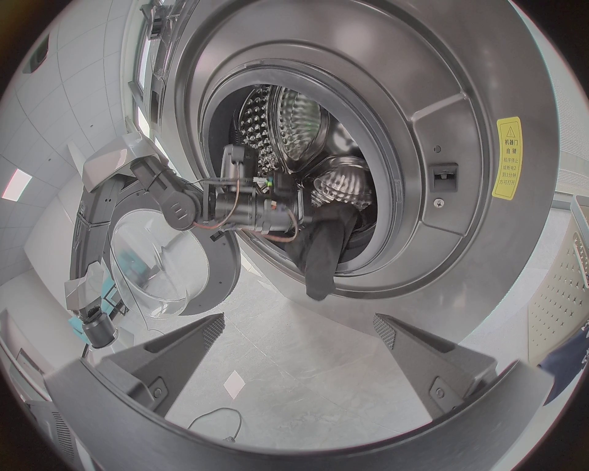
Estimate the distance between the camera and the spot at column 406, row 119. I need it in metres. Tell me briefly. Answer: Maybe 0.078 m.
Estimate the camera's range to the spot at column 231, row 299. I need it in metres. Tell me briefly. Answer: Looks like 0.828 m.
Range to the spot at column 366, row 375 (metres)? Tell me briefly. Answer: Depth: 0.321 m.
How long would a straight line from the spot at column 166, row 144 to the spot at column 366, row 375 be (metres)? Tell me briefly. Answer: ~0.799 m
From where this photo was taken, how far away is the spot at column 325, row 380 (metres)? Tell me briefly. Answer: It's 0.357 m away.
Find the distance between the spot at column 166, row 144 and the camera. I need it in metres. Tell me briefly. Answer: 0.298 m.
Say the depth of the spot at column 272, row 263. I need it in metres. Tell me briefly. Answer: It's about 0.415 m away.
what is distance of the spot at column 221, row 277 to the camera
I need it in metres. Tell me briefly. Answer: Close to 0.412 m.
